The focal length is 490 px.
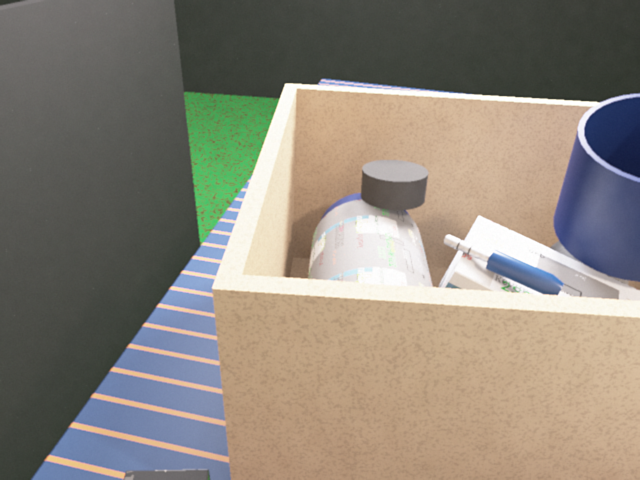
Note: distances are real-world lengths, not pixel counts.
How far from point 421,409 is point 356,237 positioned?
0.135m

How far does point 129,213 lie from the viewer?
0.950m

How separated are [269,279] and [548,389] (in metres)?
0.125

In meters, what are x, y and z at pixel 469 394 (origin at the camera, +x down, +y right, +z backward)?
(0.066, 0.064, -0.209)

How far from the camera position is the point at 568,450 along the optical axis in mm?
227

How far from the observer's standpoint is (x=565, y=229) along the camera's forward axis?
321 millimetres

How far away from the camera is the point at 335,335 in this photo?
193 millimetres

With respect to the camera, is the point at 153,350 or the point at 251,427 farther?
the point at 153,350

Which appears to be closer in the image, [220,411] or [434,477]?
[434,477]

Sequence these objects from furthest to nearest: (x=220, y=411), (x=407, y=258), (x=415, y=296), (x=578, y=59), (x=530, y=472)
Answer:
(x=578, y=59), (x=220, y=411), (x=407, y=258), (x=530, y=472), (x=415, y=296)

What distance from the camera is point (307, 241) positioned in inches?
18.60

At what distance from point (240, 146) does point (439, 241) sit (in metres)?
2.073

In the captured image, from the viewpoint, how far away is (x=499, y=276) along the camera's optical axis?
0.971 ft

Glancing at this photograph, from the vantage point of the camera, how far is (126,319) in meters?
1.000

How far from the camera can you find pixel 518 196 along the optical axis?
435 millimetres

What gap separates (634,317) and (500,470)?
10.5 centimetres

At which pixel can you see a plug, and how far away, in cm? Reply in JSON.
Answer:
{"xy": [511, 268], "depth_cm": 28.3}

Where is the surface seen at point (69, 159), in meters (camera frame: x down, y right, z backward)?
(-0.124, -0.385, -0.756)
